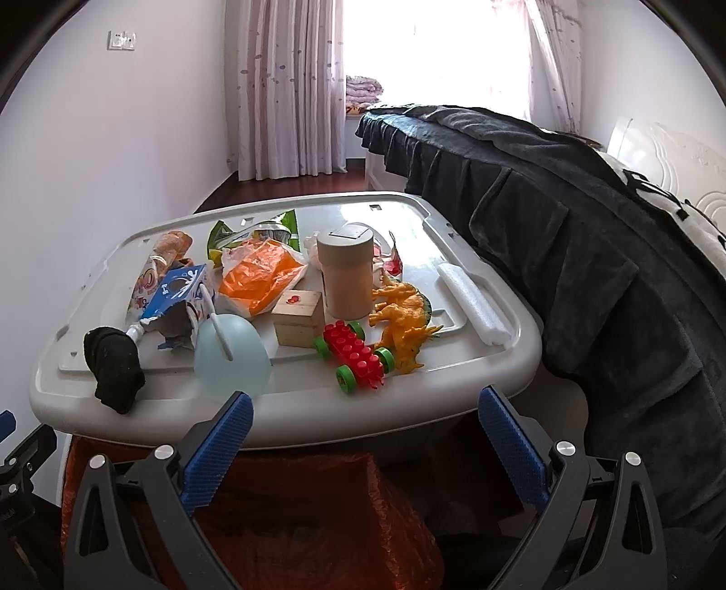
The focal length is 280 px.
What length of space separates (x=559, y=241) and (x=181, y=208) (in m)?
1.431

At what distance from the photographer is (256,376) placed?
19.1cm

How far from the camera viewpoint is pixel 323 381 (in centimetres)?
21.3

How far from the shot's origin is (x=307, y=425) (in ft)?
0.601

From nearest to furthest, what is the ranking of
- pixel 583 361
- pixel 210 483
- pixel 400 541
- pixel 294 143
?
pixel 210 483
pixel 400 541
pixel 583 361
pixel 294 143

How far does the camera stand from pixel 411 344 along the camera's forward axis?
210 mm

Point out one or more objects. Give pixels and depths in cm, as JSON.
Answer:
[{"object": "orange bag", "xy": [261, 272], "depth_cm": 26.0}, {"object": "block", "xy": [297, 318], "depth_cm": 21.6}, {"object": "toy car", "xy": [354, 356], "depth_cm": 19.3}, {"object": "cup", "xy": [347, 272], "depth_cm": 23.2}]

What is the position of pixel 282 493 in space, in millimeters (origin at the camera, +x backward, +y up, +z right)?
(-244, -188, -89)

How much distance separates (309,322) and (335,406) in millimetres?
69

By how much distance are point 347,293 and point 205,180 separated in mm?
1605

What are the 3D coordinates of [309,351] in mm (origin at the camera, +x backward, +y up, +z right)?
(-232, -30, -47)

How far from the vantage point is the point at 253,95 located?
1361 mm

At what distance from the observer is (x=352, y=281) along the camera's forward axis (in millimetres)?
239

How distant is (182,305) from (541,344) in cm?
33.1

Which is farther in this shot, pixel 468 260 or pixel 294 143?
pixel 294 143

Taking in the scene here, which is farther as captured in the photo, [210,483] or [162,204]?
[162,204]

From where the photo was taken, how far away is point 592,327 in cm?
20.4

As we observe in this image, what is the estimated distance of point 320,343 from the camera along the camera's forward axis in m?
0.216
